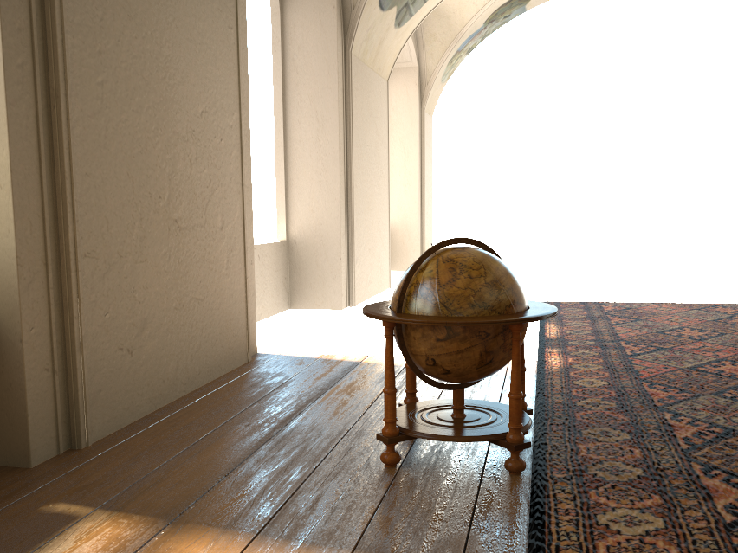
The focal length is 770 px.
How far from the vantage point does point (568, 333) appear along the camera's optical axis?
31.9 ft

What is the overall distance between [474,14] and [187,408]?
15.0m

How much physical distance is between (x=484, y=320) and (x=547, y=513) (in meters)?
1.13

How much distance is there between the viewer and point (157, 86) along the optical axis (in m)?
6.38

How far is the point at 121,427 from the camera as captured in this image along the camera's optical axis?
5829 millimetres

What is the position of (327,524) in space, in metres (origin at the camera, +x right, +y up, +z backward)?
(-0.22, -1.30, -3.98)

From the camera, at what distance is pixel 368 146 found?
1398cm

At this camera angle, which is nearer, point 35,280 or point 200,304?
point 35,280

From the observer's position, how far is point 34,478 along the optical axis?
15.6 ft

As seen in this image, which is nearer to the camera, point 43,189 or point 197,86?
point 43,189

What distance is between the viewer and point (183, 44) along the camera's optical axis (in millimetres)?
6840

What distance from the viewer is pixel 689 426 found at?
18.3 feet

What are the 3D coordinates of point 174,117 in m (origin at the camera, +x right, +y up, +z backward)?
(-1.68, 1.37, -6.68)

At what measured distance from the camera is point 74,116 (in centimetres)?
526

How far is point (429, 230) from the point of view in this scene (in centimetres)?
2135

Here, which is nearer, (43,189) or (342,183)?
(43,189)

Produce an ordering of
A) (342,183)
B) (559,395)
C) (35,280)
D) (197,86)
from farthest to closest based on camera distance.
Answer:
(342,183) > (197,86) > (559,395) > (35,280)

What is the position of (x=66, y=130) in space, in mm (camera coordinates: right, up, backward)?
(-2025, 978, -5173)

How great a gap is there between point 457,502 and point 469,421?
848 mm

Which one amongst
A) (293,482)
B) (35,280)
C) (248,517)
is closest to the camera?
(248,517)

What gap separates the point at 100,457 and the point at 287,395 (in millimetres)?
1972

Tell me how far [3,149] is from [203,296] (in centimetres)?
274

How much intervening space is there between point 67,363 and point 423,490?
2.61 meters
